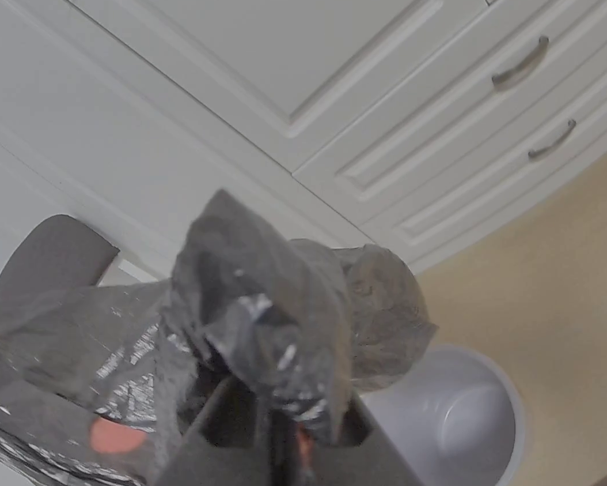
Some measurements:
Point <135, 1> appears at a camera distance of 0.272 m.
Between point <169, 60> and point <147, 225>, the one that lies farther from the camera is point <147, 225>.
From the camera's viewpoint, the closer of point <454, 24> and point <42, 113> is point <454, 24>.
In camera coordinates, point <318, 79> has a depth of 0.374 m.
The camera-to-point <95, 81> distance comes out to 0.355 m.
